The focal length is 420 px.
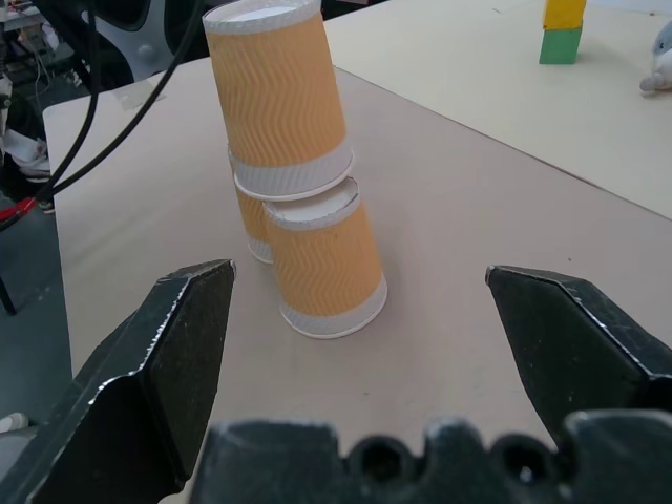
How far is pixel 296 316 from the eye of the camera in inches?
9.80

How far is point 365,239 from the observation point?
0.741ft

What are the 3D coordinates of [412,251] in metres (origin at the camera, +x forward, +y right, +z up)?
(0.293, 0.057, -0.001)

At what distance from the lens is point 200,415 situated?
0.240ft

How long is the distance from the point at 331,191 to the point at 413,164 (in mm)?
190

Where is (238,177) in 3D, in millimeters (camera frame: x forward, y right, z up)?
(217, -48, 38)

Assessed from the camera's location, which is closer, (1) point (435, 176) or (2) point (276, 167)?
(2) point (276, 167)

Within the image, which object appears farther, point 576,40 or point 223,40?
point 576,40

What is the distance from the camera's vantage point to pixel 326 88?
19.0cm

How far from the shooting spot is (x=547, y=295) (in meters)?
0.077

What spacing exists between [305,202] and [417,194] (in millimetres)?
159

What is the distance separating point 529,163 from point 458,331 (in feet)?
0.626

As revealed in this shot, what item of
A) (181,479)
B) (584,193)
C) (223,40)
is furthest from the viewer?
(584,193)

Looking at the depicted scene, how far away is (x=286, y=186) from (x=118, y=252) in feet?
0.697

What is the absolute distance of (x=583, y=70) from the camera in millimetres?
465

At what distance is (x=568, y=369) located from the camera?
2.82 inches

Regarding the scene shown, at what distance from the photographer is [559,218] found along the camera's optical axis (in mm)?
297

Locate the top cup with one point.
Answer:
(278, 100)
